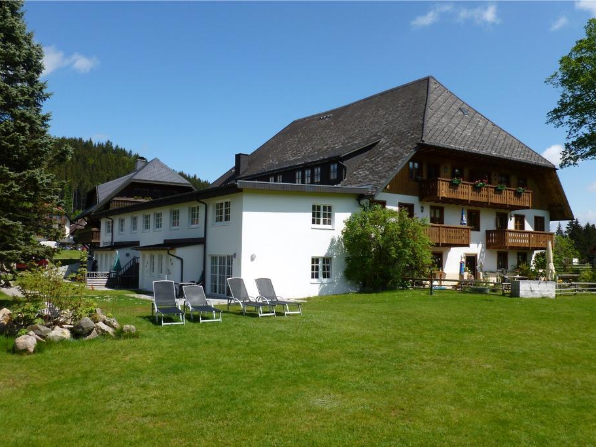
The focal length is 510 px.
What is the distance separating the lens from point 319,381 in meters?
8.02

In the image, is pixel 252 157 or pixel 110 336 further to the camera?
pixel 252 157

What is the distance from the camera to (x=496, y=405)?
23.2 feet

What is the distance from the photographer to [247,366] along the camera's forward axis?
8.82m

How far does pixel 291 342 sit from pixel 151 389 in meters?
3.88

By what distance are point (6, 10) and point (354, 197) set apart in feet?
50.0

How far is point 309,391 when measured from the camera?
24.7 ft

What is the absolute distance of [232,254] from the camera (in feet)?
68.5

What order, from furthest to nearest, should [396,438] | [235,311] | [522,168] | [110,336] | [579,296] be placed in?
[522,168] > [579,296] > [235,311] > [110,336] > [396,438]

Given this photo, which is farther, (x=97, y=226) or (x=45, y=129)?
(x=97, y=226)

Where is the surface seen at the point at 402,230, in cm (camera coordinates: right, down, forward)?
(464, 32, 2258)

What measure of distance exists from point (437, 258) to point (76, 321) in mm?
20248

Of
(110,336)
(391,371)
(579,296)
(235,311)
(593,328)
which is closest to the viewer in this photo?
(391,371)

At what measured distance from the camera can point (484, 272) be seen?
28923 millimetres

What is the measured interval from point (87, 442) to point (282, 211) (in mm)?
16019

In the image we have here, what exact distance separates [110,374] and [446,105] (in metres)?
26.9

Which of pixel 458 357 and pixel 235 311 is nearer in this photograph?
pixel 458 357

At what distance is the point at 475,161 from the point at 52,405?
26326 mm

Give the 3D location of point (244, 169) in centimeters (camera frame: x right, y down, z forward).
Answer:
(-408, -408, 3850)

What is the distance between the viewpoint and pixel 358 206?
2369 cm

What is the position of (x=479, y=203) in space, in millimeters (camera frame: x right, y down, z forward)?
(9998, -1086, 28195)

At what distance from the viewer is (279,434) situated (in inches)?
234

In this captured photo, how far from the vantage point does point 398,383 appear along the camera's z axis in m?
7.93
